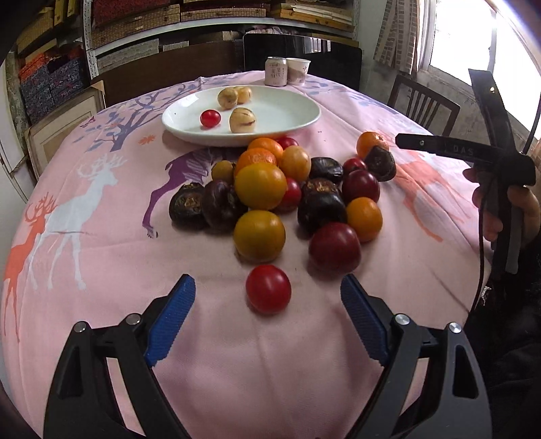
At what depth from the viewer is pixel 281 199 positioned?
6.19 inches

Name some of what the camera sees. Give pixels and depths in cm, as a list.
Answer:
- pink tablecloth [101,257]: 14.4 cm
- small red tomato [268,289]: 11.8 cm
- can [276,71]: 47.0 cm
- white plate [291,111]: 33.9 cm
- paper cup [298,71]: 48.3 cm

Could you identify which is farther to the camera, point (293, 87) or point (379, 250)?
point (293, 87)

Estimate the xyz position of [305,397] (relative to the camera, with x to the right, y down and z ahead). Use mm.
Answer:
(22, 102, 88)

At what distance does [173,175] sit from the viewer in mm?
226

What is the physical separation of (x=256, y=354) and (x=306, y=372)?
0.108 feet

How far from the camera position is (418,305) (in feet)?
0.399

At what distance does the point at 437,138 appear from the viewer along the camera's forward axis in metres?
0.144

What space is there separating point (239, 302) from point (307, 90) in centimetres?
55.0

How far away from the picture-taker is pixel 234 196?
16.6 centimetres

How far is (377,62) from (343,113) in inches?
58.74

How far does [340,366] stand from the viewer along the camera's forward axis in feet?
0.329

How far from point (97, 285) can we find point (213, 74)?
1.316 meters

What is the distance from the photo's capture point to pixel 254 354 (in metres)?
0.109

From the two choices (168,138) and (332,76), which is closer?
(168,138)

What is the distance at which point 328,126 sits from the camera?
0.320 metres

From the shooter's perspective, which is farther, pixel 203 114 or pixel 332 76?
pixel 332 76

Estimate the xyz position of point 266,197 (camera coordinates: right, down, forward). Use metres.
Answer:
(-0.001, -0.018, 0.147)
